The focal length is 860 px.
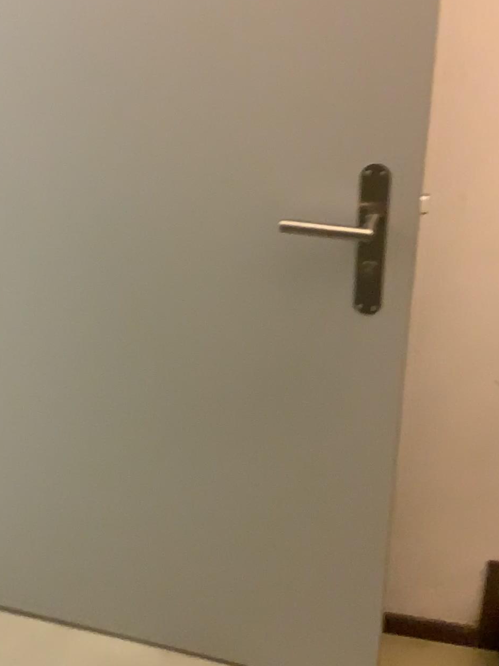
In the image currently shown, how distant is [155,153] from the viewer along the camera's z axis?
4.07 feet

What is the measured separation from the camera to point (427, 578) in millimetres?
1771

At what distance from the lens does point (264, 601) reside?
167 centimetres

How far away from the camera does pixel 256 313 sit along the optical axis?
4.42 ft

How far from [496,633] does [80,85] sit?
1.35m

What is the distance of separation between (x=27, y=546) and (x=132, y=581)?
9.3 inches

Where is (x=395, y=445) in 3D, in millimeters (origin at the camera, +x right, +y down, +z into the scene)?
(244, 188, 1446)

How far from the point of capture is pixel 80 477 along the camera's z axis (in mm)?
1640

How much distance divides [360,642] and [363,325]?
0.72 meters

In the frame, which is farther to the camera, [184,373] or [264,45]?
[184,373]

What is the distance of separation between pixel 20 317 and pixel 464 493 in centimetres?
89

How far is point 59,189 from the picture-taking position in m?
1.33

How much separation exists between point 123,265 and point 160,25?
0.39 meters

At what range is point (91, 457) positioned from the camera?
1595 mm

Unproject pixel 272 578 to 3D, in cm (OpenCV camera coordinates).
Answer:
(4, 46, 163)

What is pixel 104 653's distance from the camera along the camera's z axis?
1800mm

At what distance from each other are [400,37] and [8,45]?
22.1 inches

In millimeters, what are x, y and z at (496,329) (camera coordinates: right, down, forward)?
(412, -6, 1457)

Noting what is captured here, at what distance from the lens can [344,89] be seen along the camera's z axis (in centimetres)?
114
